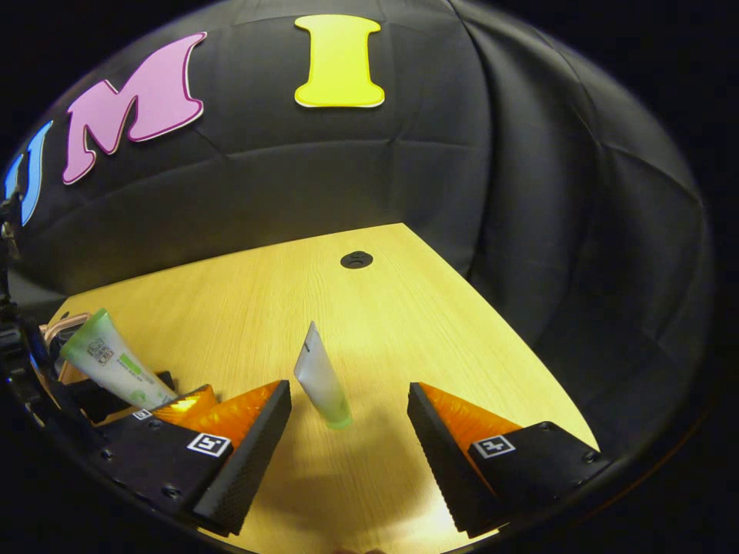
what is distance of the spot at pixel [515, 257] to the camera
about 534 millimetres
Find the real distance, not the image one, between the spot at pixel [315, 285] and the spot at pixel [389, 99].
about 407 millimetres
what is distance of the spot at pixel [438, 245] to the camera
about 596 millimetres
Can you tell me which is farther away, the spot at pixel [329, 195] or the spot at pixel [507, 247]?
the spot at pixel [507, 247]
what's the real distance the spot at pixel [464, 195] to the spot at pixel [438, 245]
about 156 millimetres
